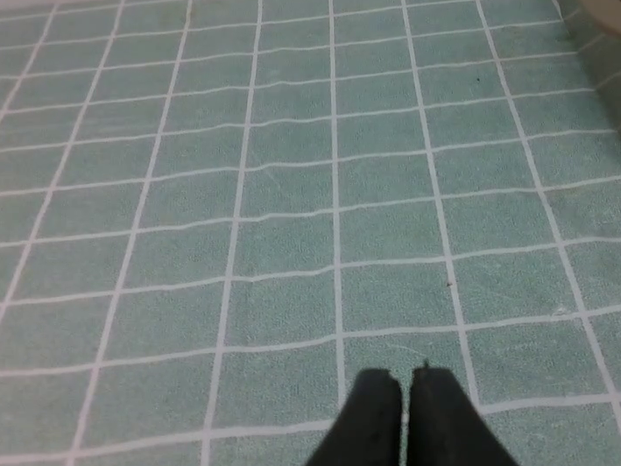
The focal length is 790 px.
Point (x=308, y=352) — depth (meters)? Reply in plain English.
From where the picture was taken, point (x=308, y=352) is about 0.296 meters away.
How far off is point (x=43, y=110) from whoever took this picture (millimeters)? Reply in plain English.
Point (x=43, y=110) lies at roughly 447 millimeters from the camera.
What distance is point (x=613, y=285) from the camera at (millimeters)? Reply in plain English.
The range from the camera to point (x=613, y=285) is 305 millimeters.
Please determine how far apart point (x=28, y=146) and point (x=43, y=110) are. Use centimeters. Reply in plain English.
The Euclidean distance from point (x=28, y=146) to point (x=43, y=110) measures 3.5 centimeters.
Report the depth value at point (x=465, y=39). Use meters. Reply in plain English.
The depth of point (x=465, y=39) is 0.474 meters.
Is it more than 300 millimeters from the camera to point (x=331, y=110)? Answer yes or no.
Yes.
